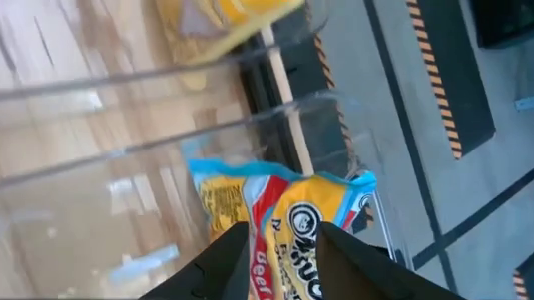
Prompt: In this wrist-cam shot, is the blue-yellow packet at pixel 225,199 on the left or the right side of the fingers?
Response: left

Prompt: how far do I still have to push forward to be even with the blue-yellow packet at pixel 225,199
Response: 0.089 m

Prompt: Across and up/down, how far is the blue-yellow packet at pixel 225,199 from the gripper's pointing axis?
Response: left 0.027 m; down 0.026 m

